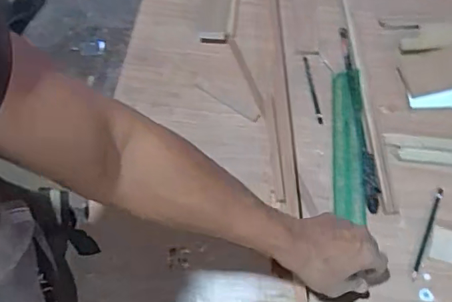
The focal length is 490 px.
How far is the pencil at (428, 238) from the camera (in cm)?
66.7
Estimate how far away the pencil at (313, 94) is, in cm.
76.7
